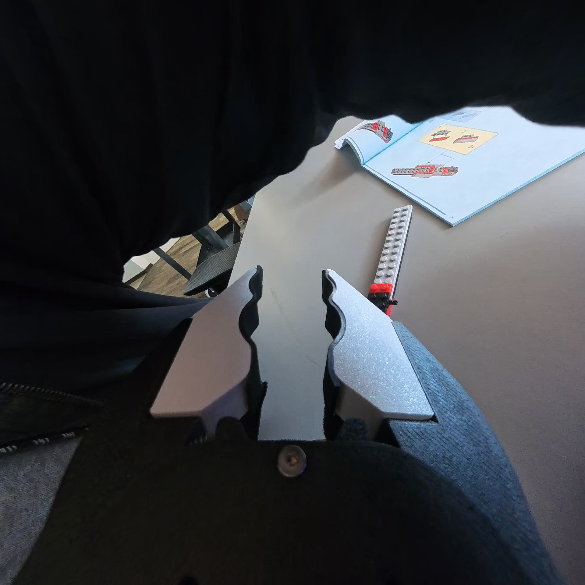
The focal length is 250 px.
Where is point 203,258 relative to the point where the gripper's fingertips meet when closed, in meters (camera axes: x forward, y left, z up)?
(1.694, 0.664, 0.239)

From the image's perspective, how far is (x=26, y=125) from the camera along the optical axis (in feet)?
0.262

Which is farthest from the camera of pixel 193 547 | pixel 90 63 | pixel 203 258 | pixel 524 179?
pixel 203 258

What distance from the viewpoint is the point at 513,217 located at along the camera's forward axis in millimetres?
173

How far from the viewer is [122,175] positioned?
0.101 m

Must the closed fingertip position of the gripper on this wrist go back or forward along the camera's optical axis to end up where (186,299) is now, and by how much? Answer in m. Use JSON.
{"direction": "forward", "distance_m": 0.097}

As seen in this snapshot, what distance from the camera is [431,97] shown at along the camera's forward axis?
0.083 metres

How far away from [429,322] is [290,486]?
14.6cm

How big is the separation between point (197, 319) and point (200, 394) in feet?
0.110

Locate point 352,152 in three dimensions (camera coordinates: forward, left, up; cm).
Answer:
(39.9, -9.7, 22.8)

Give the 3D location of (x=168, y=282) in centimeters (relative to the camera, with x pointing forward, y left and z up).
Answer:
(300.2, 151.9, 12.1)

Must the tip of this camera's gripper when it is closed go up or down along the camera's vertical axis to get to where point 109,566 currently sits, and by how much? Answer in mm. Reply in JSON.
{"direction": "down", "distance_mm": 57}

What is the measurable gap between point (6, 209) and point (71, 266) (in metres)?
0.044

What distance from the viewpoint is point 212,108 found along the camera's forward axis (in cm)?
9.1

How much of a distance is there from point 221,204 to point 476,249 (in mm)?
174

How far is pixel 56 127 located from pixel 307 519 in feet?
0.434

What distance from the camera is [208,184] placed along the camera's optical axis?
0.406 feet

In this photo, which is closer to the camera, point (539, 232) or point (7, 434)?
point (7, 434)

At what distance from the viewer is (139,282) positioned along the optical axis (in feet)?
12.051

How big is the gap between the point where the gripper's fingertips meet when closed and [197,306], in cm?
12.9

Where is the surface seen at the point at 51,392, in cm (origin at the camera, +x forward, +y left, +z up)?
(13.4, 13.2, -5.5)

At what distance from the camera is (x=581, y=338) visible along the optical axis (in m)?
0.116

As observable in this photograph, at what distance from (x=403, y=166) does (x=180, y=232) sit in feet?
0.888

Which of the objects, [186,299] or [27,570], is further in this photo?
[186,299]

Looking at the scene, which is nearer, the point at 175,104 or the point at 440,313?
the point at 175,104

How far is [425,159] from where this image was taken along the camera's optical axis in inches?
10.70

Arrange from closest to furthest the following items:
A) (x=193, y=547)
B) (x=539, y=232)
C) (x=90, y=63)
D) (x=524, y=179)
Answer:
(x=193, y=547) < (x=90, y=63) < (x=539, y=232) < (x=524, y=179)
